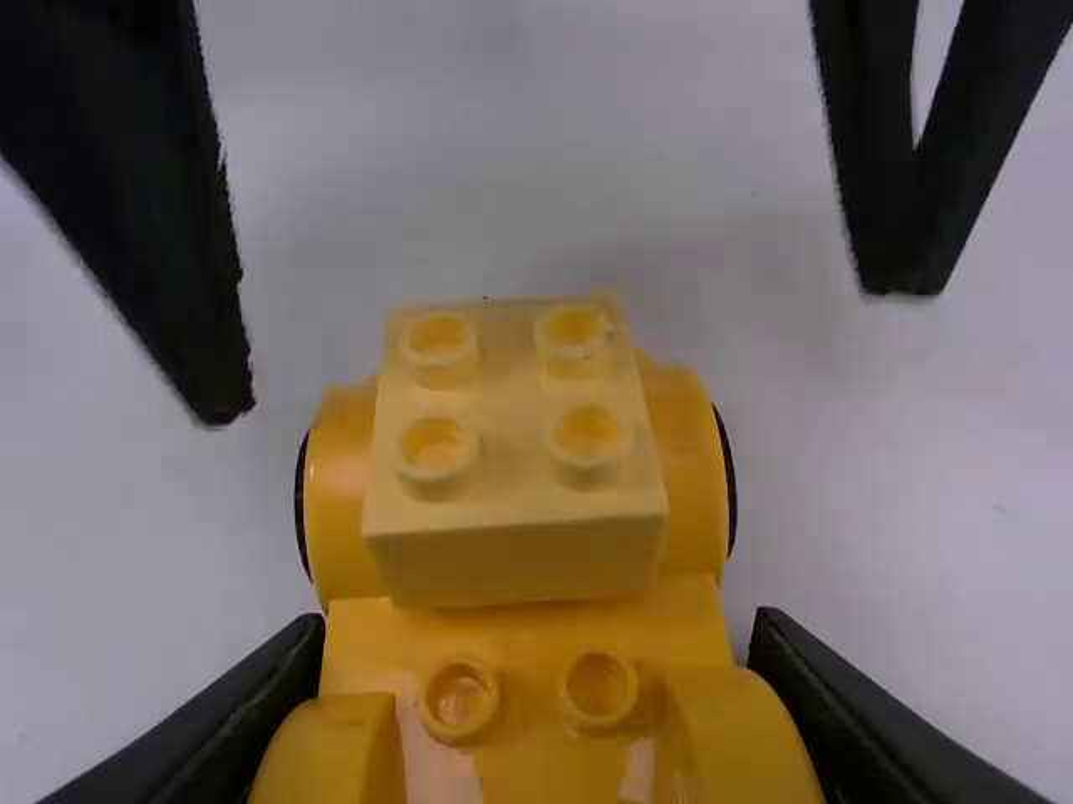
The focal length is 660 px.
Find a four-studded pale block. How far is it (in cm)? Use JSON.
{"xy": [515, 454], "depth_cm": 7.7}
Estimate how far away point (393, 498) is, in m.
0.074
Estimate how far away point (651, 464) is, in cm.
7.5
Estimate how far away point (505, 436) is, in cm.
7.9
